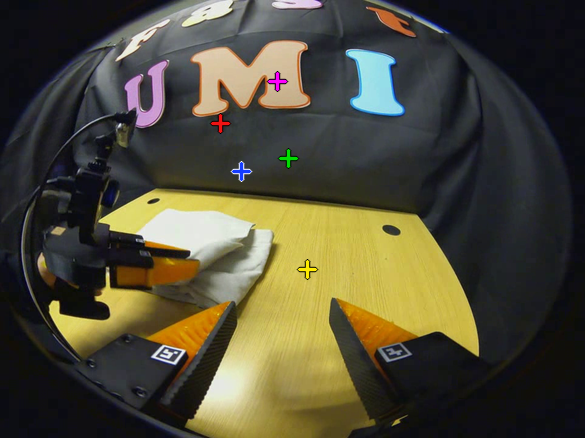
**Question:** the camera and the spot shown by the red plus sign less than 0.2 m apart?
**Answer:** no

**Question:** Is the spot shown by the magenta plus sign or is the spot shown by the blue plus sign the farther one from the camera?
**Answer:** the spot shown by the blue plus sign

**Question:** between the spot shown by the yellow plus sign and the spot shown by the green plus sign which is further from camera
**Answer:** the spot shown by the green plus sign

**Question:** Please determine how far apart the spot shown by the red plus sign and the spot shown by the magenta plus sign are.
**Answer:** 0.223 m

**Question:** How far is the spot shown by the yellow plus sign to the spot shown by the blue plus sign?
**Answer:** 0.420 m

